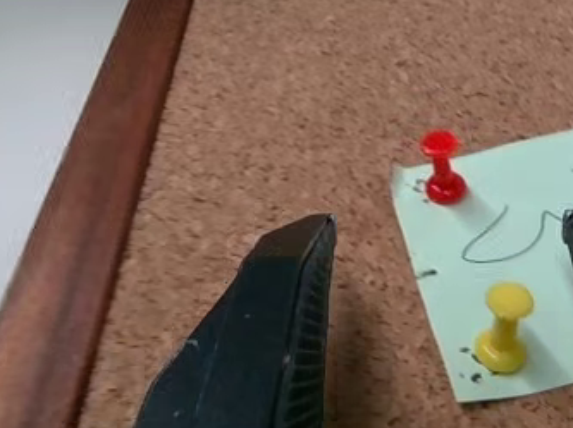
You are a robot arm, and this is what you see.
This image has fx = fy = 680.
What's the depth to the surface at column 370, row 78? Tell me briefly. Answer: About 152 millimetres from the camera.
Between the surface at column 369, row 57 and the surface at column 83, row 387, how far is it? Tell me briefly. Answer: It comes to 94 millimetres.
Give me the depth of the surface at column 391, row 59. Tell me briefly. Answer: I'd estimate 155 millimetres.
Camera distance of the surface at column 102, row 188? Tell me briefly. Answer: The surface at column 102, row 188 sits about 138 millimetres away.
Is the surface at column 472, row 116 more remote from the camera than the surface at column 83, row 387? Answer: Yes
